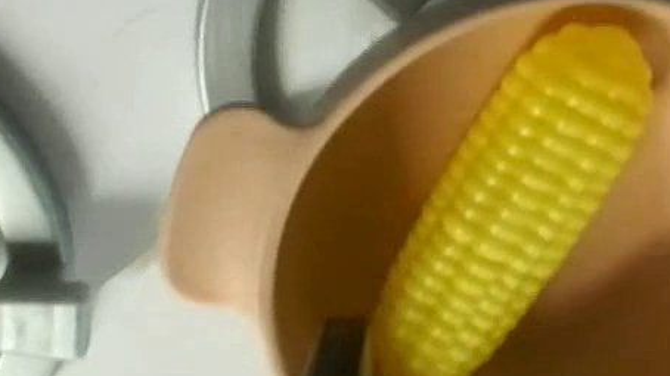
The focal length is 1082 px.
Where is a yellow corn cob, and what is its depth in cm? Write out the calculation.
Position in the image: (516, 206)
Endpoints: (446, 169), (573, 250)
Size in pixels = √((573 − 446)² + (250 − 169)²) = 151 px
True size ≈ 3.1 cm
Distance from the camera = focal length × true size ÷ size in pixels = 1082 × 3.1 ÷ 151 = 22.2 cm
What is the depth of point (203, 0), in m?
0.24
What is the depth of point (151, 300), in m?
0.28
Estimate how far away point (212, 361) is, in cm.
28.8
